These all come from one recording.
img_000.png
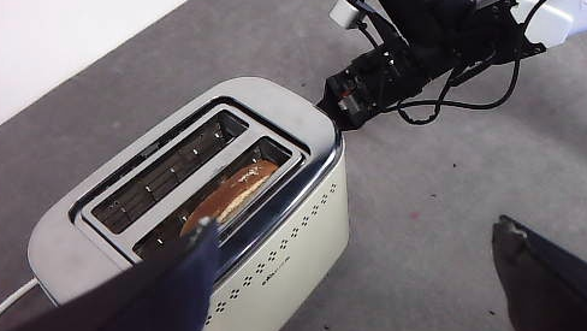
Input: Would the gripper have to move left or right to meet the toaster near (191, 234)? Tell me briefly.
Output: Left!
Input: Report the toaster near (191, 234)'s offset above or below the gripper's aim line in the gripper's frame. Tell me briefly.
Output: Roughly 0.008 metres up.
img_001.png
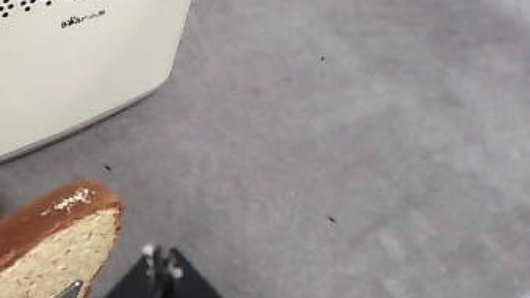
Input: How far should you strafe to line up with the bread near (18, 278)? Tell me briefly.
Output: 0.059 metres to the left, roughly.
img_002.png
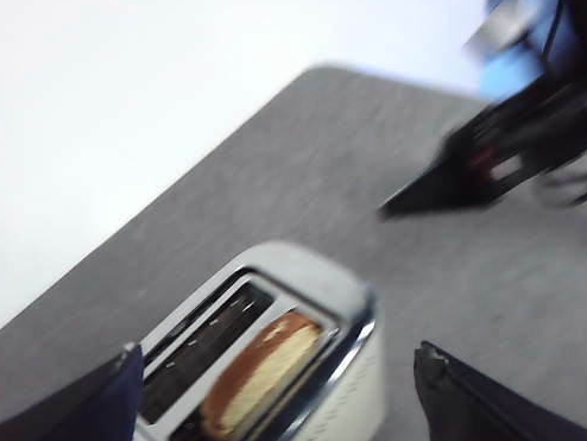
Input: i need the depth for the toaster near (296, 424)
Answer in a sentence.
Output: The camera is 0.378 metres from the toaster near (296, 424).
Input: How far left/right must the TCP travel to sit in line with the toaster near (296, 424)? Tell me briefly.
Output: 0.012 metres to the right, approximately.
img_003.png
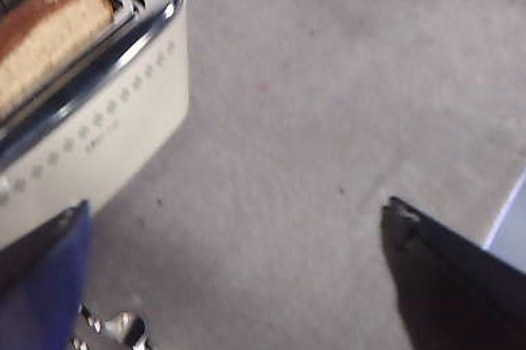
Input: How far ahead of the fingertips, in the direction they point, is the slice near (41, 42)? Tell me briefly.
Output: Approximately 0.271 metres.
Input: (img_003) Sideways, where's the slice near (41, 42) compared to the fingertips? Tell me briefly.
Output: Roughly 0.128 metres to the left.
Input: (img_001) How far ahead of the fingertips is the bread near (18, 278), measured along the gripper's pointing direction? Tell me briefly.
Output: Approximately 0.137 metres.
